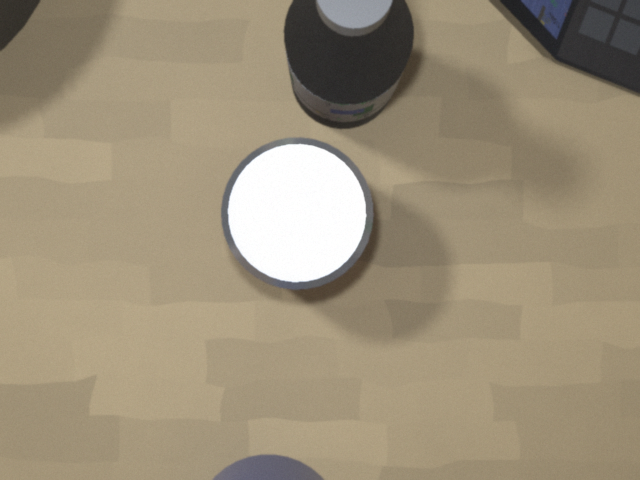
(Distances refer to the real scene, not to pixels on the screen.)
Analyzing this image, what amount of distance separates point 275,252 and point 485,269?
6.32 inches

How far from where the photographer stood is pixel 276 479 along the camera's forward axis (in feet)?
2.017

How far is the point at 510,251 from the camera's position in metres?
0.688

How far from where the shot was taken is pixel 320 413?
2.255ft

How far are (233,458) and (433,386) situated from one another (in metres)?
0.122

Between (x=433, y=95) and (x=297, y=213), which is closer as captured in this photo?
(x=297, y=213)

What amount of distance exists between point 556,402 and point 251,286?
18.7 cm

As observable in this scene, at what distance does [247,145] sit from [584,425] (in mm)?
251

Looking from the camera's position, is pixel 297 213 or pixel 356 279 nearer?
pixel 297 213

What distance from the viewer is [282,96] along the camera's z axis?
68.9cm

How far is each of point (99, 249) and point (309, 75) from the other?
0.674ft

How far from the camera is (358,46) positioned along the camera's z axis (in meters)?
0.498

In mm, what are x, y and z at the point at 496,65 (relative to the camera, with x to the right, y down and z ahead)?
(101, -100, 689)

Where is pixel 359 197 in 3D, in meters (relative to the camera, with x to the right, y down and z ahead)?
(0.019, -0.020, 0.578)

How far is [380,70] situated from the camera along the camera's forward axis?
534 millimetres

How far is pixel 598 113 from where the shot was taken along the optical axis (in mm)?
689

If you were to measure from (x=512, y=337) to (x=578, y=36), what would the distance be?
0.175 meters

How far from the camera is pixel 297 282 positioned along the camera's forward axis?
0.579m

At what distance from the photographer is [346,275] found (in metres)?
0.688

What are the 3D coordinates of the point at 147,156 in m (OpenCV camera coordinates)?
(-0.099, -0.048, 0.689)

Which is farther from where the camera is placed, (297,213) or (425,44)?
(425,44)
